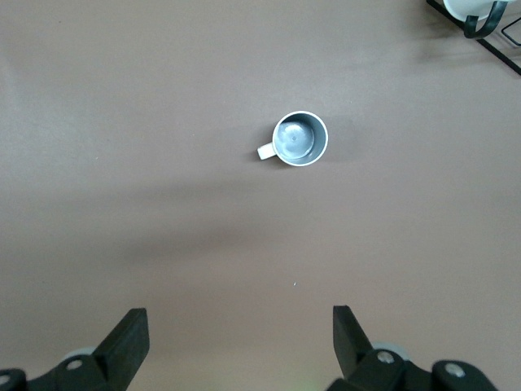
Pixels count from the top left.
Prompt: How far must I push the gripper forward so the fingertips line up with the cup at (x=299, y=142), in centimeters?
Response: Around 41.1 centimeters to go.

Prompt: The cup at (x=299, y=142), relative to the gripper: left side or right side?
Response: That's right.

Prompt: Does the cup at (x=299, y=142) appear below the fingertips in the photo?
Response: No.

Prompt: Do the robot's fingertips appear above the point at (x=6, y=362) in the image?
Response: Yes.

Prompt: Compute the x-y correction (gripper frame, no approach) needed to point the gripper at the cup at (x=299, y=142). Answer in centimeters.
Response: Shift 8.0 centimeters to the right and 10.8 centimeters up.

